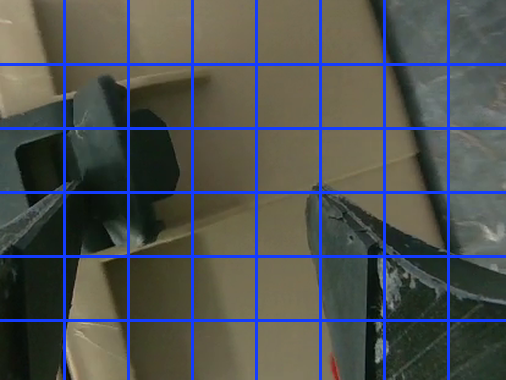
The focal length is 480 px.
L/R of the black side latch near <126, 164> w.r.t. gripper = Left.
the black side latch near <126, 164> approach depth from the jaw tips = 0.005m.
